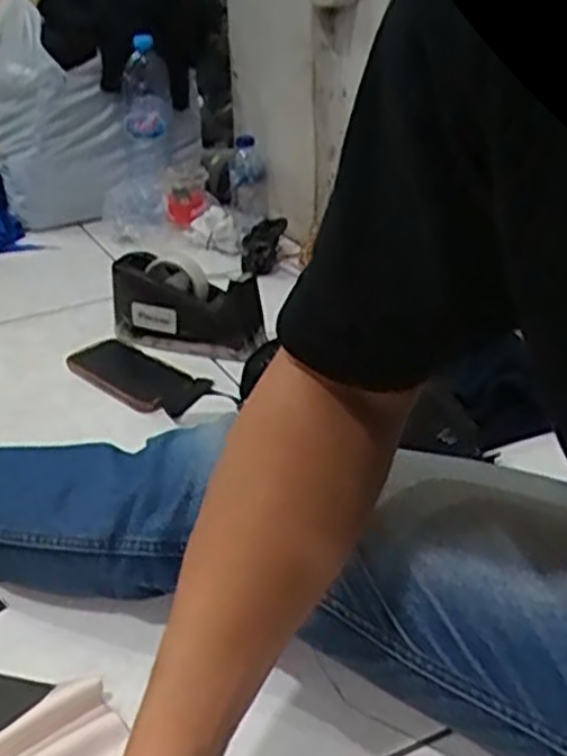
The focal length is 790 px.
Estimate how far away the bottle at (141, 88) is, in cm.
132.7
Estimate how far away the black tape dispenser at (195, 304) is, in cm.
98.0
